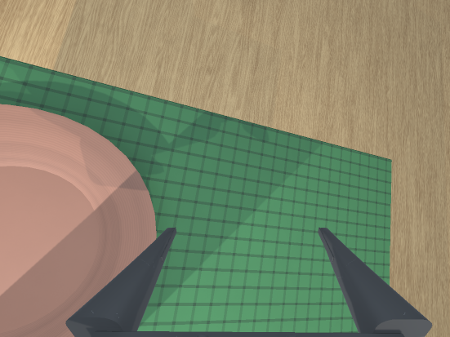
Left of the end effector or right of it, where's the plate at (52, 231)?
left
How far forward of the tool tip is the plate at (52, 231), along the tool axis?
1.0 cm
